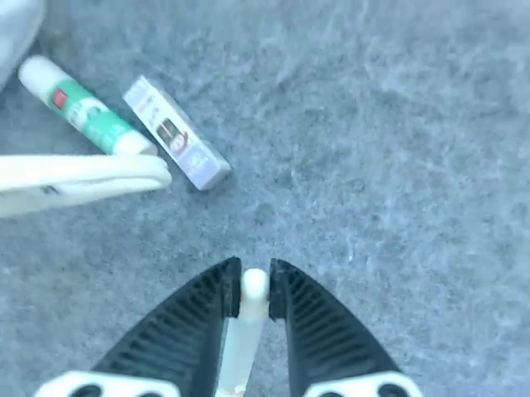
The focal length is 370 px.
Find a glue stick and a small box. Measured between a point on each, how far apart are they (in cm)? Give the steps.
Glue stick: at (79, 112), depth ≈ 19.2 cm
Small box: at (175, 133), depth ≈ 17.9 cm
Offset in the image plane ≈ 5.5 cm
Depth offset = 19.2 − 17.9 = 1.3 cm
Distance = √(offset in the image plane² + depth offset²) = √(5.5² + 1.3²) = 5.7 cm
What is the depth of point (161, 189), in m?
0.200
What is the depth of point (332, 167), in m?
0.172
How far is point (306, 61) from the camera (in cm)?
17.1
